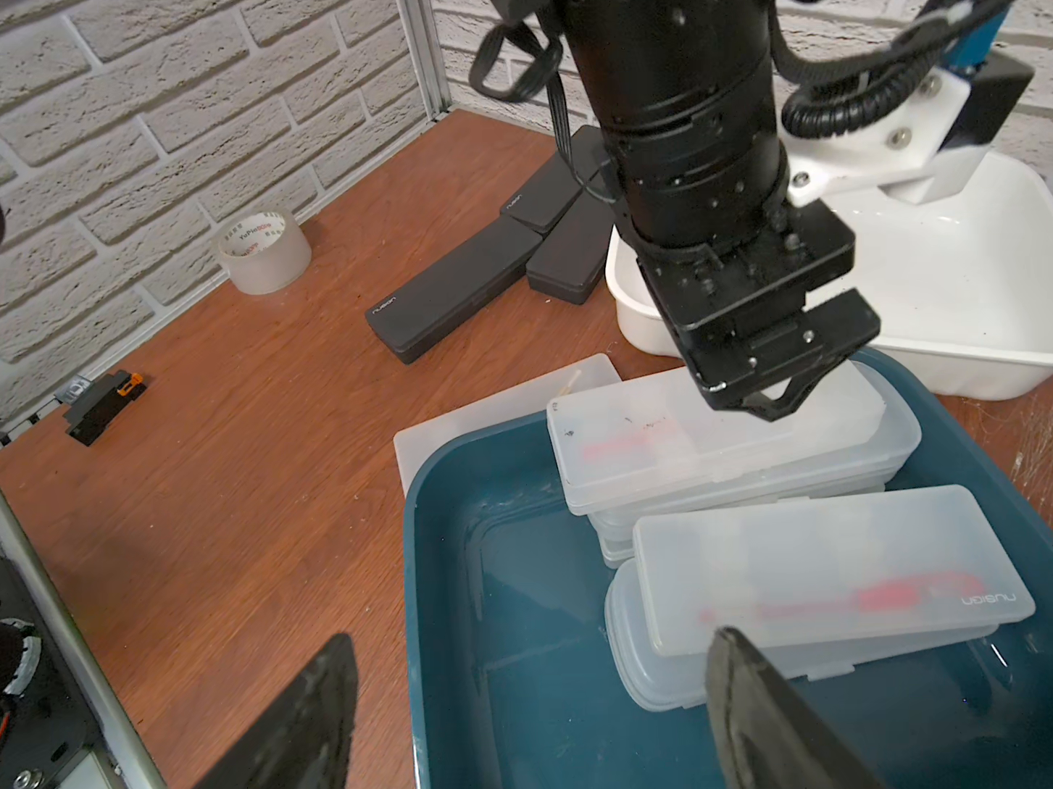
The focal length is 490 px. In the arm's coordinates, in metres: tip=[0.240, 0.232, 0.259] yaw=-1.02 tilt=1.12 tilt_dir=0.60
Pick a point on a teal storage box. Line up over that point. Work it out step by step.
Teal storage box: pixel (451, 634)
Where the gripper would land: (578, 746)
Offset right in the picture: about -0.079 m
Offset up in the picture: about 0.053 m
Picture right, in the arm's axes = (cos(yaw), sin(yaw)) = (cos(-1.02), sin(-1.02)) = (0.523, -0.852)
Picture up, in the arm's axes = (-sin(yaw), cos(yaw)) = (0.852, 0.523)
Move = offset right * picture right + offset up * picture up = -0.079 * (0.523, -0.852) + 0.053 * (0.852, 0.523) = (0.004, 0.095) m
New position = tip + move = (0.240, 0.232) + (0.004, 0.095) = (0.244, 0.327) m
Length of the move = sqrt(0.004^2 + 0.095^2) = 0.095 m
Lined up before the move (within 0.02 m)? 0.095 >= 0.02, so no
